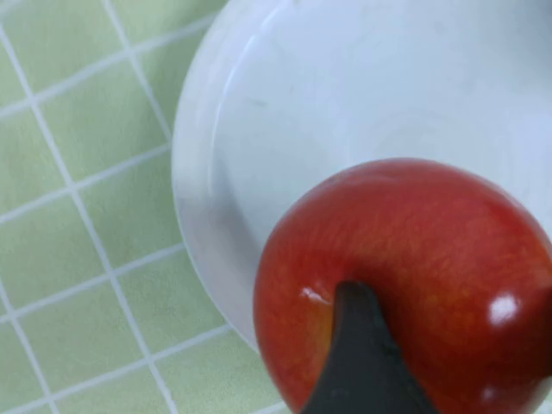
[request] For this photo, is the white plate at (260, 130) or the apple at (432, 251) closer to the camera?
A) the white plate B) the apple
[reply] B
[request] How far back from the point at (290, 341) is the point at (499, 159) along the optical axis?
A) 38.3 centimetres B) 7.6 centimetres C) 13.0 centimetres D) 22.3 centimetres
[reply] B
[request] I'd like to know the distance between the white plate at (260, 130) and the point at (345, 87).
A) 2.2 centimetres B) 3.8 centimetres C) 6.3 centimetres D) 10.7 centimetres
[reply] B
